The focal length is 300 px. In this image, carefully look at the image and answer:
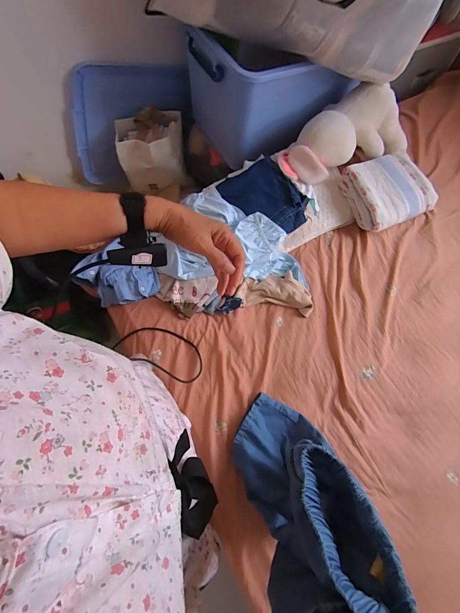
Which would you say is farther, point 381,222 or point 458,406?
point 381,222

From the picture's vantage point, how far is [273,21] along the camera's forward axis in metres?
0.644

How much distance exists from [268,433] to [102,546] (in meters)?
0.534

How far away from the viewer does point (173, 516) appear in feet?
0.810

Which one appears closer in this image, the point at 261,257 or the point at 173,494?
the point at 173,494

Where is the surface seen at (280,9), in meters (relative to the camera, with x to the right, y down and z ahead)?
(0.102, -0.596, 0.623)

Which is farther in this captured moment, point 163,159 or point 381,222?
point 163,159

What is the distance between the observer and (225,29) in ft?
2.312

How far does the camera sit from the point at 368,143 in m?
0.856

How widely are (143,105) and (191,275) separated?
0.672m

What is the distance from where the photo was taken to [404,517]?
2.054ft

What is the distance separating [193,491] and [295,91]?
0.965 meters

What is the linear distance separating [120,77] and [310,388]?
1035 mm

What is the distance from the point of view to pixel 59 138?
100.8 centimetres

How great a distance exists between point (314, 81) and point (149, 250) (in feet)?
2.519

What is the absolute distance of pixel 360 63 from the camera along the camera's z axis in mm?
720

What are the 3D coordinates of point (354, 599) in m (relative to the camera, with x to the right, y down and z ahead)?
(0.103, 0.242, 0.240)

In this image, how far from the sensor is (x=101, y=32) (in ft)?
2.521

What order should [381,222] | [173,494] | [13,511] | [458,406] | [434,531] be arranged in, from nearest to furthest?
[13,511] < [173,494] < [434,531] < [458,406] < [381,222]

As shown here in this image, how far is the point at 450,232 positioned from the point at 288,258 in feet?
1.553

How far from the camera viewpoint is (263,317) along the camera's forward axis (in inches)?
30.94

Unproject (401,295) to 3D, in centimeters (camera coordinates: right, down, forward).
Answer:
(45.5, -3.0, 79.3)

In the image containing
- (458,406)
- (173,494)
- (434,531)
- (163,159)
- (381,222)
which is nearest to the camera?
(173,494)
